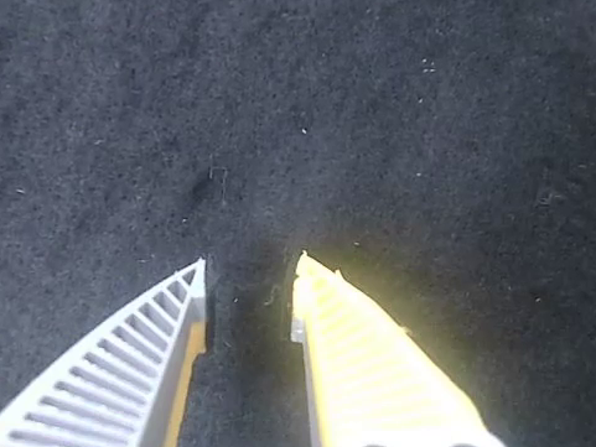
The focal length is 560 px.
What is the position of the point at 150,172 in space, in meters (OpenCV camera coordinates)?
(-0.037, -0.013, 0.138)

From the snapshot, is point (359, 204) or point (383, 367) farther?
point (359, 204)

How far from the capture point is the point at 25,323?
5.43 inches

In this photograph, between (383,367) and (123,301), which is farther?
(123,301)

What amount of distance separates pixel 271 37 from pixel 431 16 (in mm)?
40

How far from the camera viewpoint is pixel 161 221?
138 millimetres

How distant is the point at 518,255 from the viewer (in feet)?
0.47

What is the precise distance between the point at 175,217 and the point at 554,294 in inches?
3.73

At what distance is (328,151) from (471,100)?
0.04 meters

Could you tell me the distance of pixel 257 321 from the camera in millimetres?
139

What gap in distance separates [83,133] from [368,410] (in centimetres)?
9.6

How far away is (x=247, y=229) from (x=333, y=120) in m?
0.04

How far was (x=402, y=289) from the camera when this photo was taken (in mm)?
141

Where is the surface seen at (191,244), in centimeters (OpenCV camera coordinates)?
(-2.6, 0.5, 13.9)

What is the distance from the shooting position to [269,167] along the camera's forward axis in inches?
5.46

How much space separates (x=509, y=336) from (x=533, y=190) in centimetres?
3.6

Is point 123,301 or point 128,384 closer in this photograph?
point 128,384

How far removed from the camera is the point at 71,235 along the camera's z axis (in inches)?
5.43

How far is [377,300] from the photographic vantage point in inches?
5.55

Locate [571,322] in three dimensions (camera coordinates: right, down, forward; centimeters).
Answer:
(6.6, 2.4, 14.3)

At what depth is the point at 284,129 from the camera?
13.9cm
